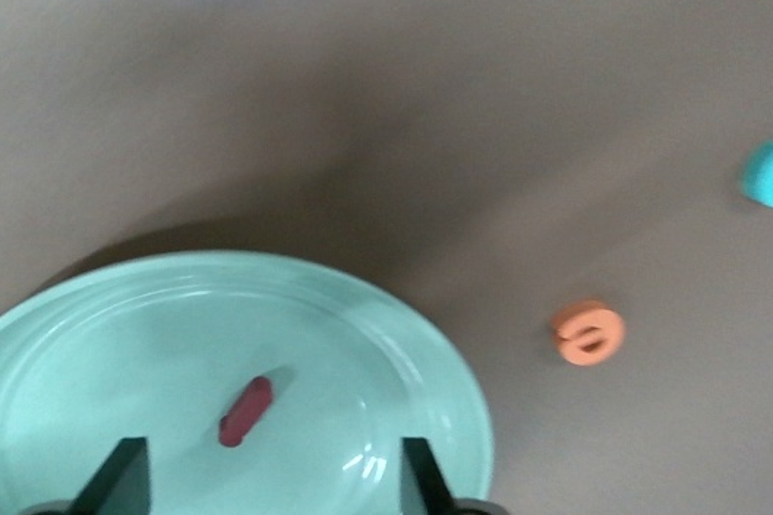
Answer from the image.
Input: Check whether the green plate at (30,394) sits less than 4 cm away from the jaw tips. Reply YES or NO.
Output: NO
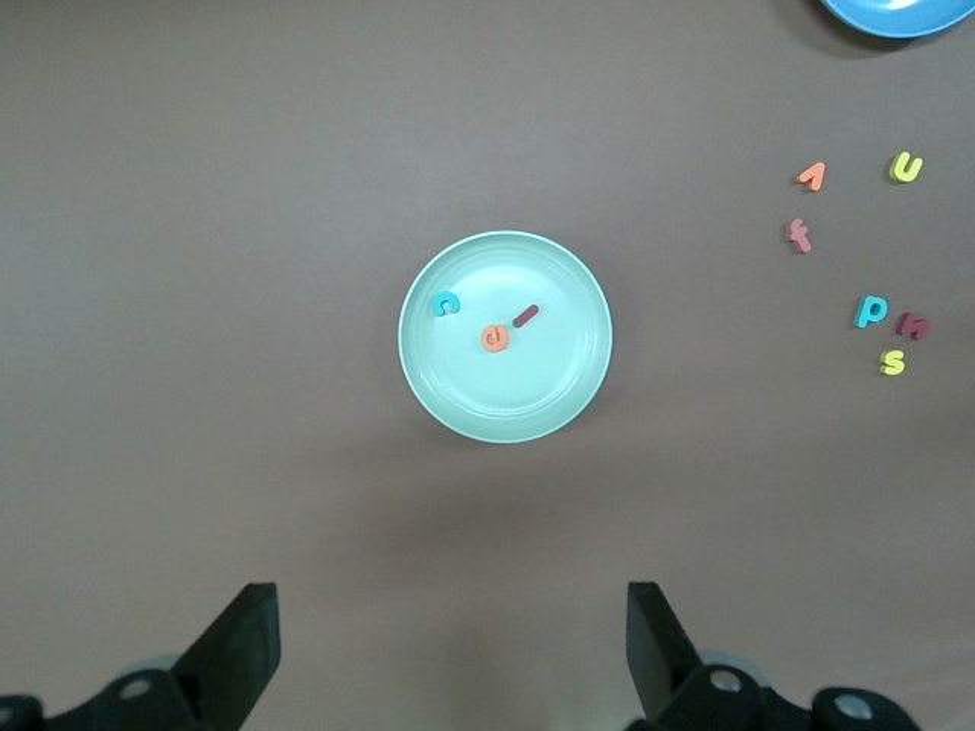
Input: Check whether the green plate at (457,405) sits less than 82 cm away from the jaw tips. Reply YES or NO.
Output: YES
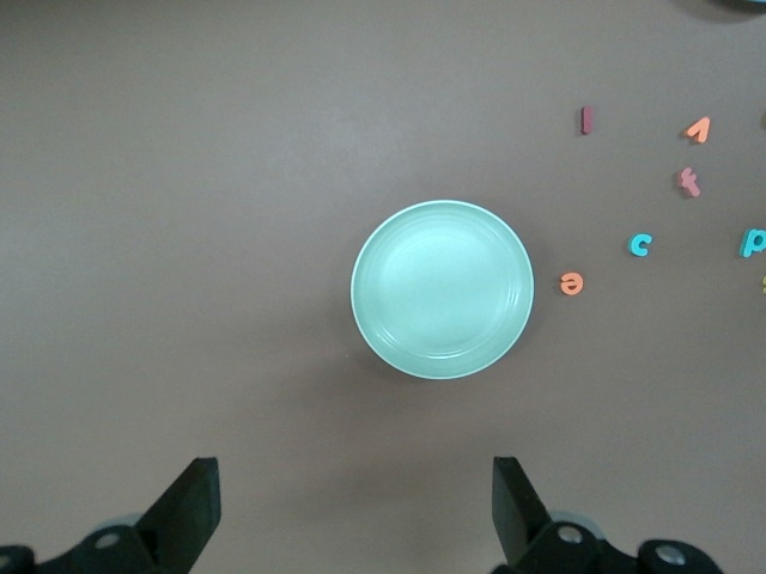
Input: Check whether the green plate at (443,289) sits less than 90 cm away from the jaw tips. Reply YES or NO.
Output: YES
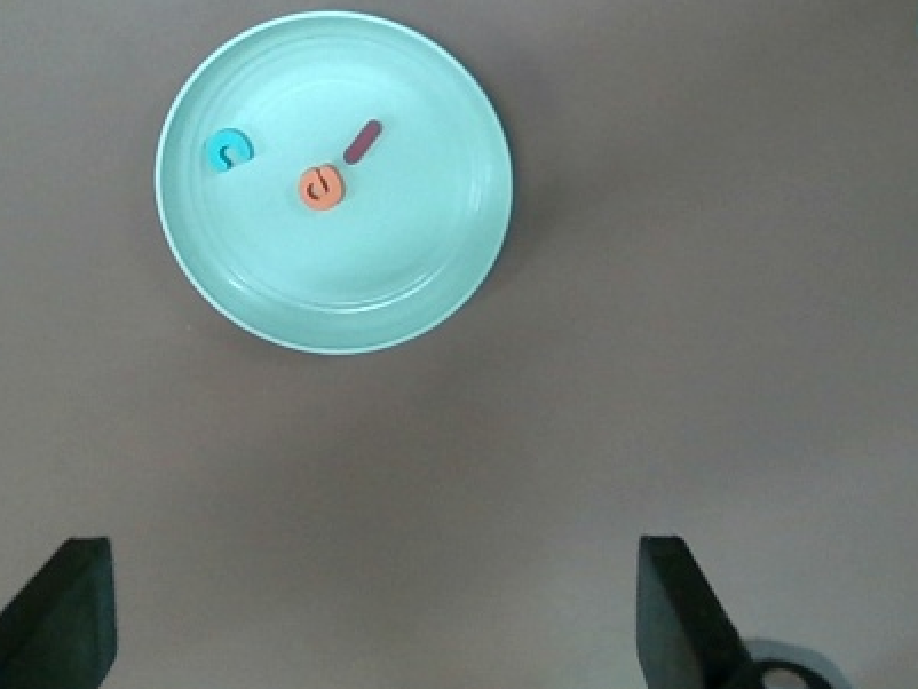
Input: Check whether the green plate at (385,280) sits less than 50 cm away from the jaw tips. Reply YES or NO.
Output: YES
